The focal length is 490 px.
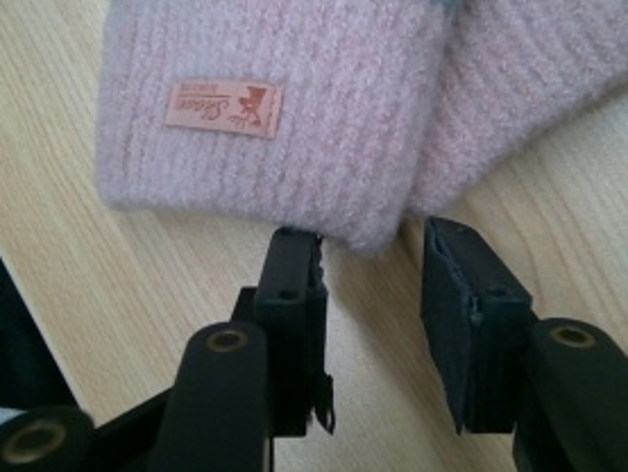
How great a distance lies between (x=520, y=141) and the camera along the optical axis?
10.5 centimetres

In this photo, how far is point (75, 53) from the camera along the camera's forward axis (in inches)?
5.53

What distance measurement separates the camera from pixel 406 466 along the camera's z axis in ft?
0.390

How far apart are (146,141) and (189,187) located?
0.017 metres

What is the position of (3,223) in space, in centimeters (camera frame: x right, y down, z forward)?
(-9.1, -0.4, 14.7)

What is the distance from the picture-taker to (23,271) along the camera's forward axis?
0.145 meters

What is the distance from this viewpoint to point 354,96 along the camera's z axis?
0.097m

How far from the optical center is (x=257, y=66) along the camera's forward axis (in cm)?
10.2

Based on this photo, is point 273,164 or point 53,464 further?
point 273,164

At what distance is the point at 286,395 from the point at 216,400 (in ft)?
0.063

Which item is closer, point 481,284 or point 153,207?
point 481,284

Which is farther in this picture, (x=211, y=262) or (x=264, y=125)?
(x=211, y=262)

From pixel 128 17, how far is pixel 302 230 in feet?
0.234

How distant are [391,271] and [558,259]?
3.8 centimetres

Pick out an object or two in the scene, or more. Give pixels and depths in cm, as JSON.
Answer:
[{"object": "small label", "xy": [225, 107], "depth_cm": 10.6}, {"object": "pink cuff", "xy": [284, 123], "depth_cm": 10.1}]

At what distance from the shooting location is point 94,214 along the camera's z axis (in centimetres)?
14.0

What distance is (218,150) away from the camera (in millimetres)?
108

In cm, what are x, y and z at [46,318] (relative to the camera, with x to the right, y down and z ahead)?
(-7.7, 2.4, 14.4)
